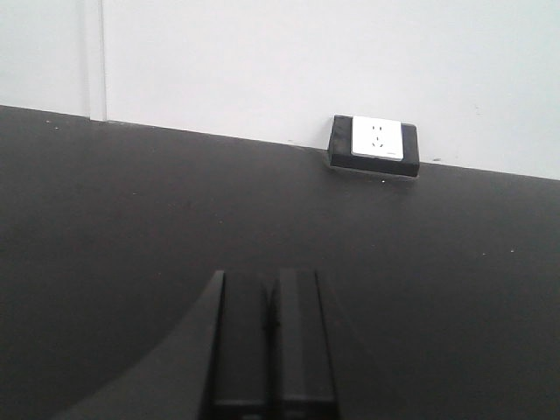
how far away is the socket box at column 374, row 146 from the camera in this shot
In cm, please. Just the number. 73.7
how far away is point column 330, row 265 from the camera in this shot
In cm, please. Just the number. 45.5
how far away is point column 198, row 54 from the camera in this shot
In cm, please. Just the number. 75.8
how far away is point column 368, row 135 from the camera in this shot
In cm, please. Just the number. 75.1
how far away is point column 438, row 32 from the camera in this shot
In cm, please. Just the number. 72.2
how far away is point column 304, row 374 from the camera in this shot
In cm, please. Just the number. 7.9
